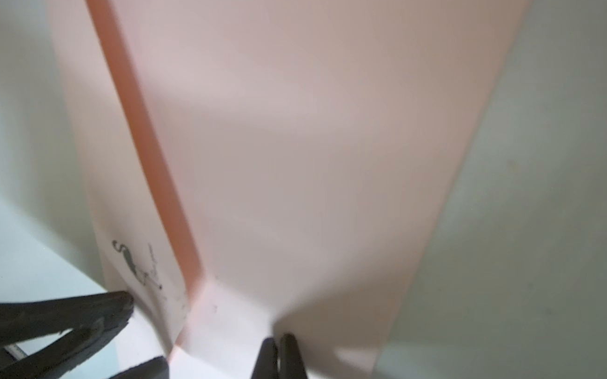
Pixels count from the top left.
**Question:** The surface at (350, 281) is how far from the camera (metres)? Reply in plain English.
**Answer:** The depth at the surface at (350, 281) is 0.079 m.

**Question:** Say which is more distant from the camera: the surface at (383, 355) or the surface at (23, 241). Reply in plain English.
**Answer:** Out of the surface at (383, 355) and the surface at (23, 241), the one further from the camera is the surface at (23, 241).

**Question:** Depth estimate for the surface at (358, 284), please. Measure in metres. Reply in plain English.
**Answer:** In this image, the depth of the surface at (358, 284) is roughly 0.079 m.

**Question:** Quick check: how far is the surface at (23, 241) from the surface at (350, 281) (metres)? Reply in plain English.
**Answer:** As the crow flies, the surface at (23, 241) to the surface at (350, 281) is 0.172 m.

**Question:** Please report the distance between the lens and the surface at (48, 370). Measure in metres. Reply in plain English.
**Answer:** The depth of the surface at (48, 370) is 0.123 m.

**Question:** am i right that the surface at (219, 173) is further from camera than the surface at (176, 275)
(yes/no)
**Answer:** No

**Question:** Say how far the surface at (219, 173) is from the surface at (176, 275). Measure in metres. Reply in plain English.
**Answer:** Between the surface at (219, 173) and the surface at (176, 275), the distance is 0.049 m.

